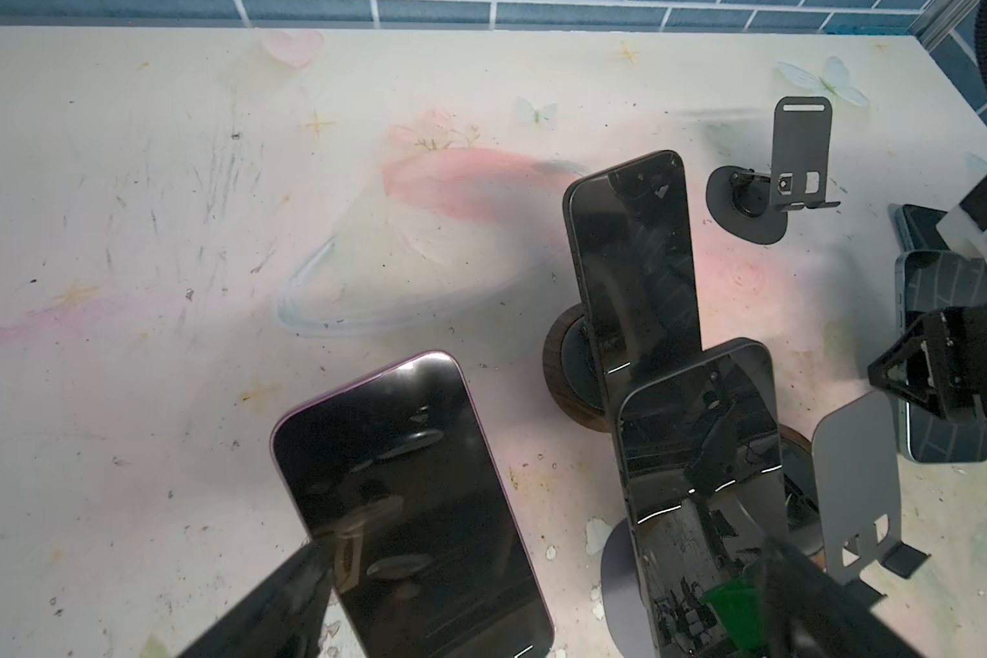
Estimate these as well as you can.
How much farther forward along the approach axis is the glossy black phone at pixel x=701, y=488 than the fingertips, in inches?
2.4
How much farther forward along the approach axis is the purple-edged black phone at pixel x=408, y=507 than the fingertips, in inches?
2.3
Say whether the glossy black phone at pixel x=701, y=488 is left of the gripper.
Nope.
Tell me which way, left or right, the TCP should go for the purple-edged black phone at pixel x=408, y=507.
left
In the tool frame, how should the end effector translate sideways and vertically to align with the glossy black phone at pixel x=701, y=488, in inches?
right: 2.6 / down: 1.9
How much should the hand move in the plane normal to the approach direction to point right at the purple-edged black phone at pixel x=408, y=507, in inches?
left: 2.0 / down: 2.1
